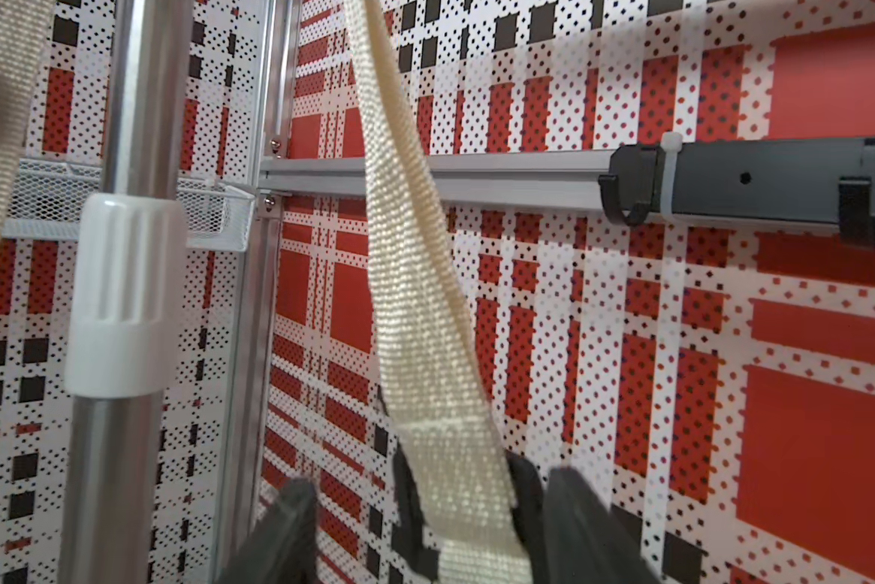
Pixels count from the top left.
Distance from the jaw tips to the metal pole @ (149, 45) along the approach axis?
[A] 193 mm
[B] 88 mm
[B] 88 mm
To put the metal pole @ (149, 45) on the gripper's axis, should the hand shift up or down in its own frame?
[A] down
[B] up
[B] up
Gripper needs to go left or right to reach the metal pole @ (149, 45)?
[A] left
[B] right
[A] left
